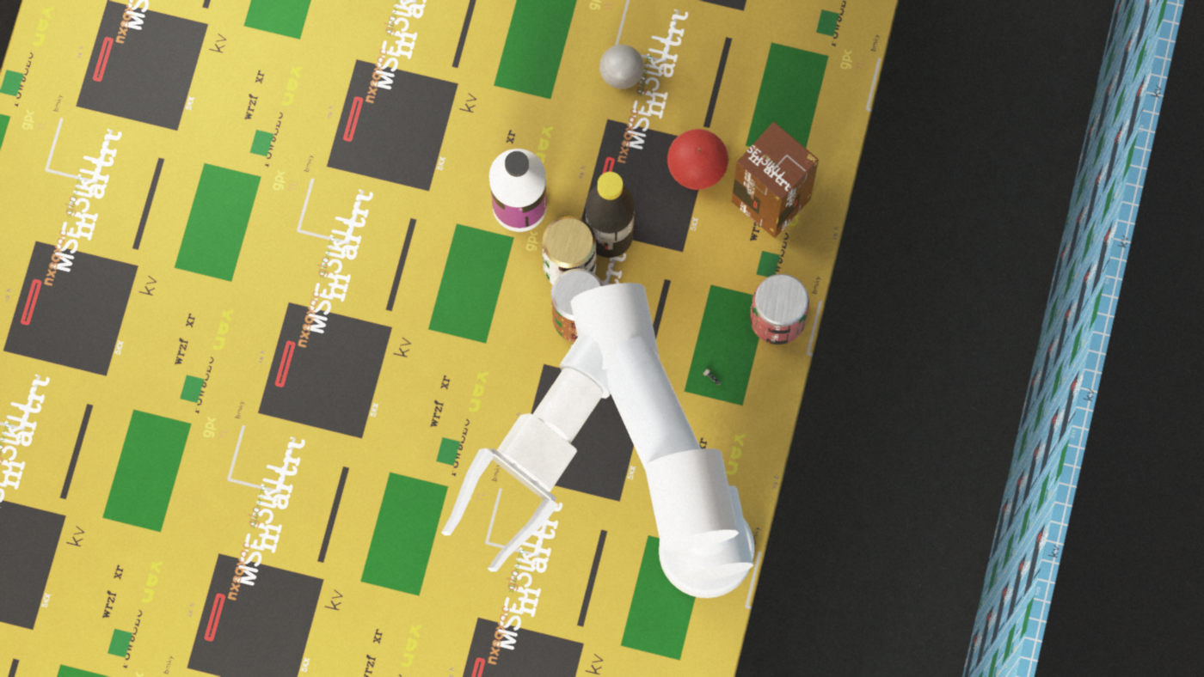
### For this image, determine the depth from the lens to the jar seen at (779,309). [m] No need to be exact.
4.5m.

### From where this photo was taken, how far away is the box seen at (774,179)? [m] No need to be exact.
It's roughly 4.4m from the lens.

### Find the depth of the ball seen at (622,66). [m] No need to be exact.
I'd say 4.6m.

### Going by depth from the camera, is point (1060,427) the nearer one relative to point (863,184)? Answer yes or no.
Yes

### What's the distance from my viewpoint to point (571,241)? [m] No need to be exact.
Estimated at 4.5m.

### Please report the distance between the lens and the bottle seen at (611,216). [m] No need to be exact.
Around 4.5m.

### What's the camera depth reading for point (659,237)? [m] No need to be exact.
4.6m from the camera.

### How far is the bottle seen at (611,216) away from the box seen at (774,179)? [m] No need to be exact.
roughly 0.2m

